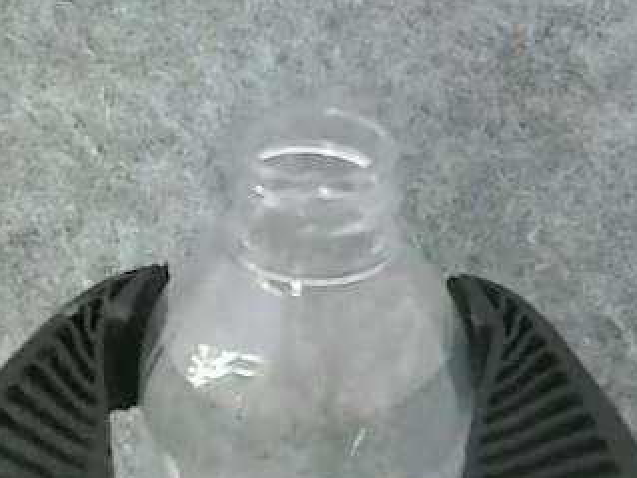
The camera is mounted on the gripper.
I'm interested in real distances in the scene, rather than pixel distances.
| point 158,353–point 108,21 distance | 127 mm |
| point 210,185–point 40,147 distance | 43 mm |
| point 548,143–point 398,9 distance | 53 mm |
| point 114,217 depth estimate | 218 mm |
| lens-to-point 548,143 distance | 228 mm |
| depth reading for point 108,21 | 232 mm |
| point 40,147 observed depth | 222 mm |
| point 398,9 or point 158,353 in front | point 158,353 |
